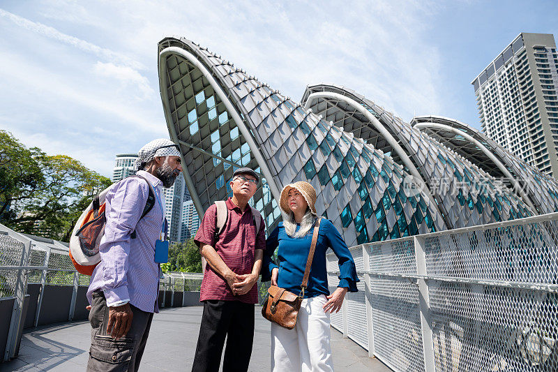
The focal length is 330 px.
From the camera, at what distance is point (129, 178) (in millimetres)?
2148

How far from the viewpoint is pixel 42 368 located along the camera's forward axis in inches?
150

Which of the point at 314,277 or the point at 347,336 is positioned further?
the point at 347,336

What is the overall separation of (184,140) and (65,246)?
56.0ft

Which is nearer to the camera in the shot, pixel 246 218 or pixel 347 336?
pixel 246 218

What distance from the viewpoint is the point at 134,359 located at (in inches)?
76.6

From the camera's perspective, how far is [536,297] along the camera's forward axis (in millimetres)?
2164

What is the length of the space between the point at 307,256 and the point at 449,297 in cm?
158

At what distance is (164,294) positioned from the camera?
47.6 ft

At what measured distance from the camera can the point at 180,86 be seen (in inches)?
945

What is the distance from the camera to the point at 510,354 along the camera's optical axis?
2.35 metres

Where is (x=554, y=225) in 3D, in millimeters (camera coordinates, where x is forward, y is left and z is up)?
(2055, -1717, -248)

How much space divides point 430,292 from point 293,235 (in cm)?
183

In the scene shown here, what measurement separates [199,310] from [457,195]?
2207 cm

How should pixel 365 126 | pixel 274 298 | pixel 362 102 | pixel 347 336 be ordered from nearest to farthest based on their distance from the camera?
pixel 274 298
pixel 347 336
pixel 362 102
pixel 365 126

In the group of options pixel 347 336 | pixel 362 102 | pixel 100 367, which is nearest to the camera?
pixel 100 367

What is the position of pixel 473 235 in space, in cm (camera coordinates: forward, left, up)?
(285, -168, -43)

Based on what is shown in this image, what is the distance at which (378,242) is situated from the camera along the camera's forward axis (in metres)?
5.07

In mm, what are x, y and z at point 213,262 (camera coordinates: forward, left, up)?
(2416, 478, -563)

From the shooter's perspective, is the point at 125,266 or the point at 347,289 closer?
the point at 125,266

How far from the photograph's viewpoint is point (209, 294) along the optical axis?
7.84 feet

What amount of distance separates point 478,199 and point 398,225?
1133cm

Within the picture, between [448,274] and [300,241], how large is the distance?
1.60 metres
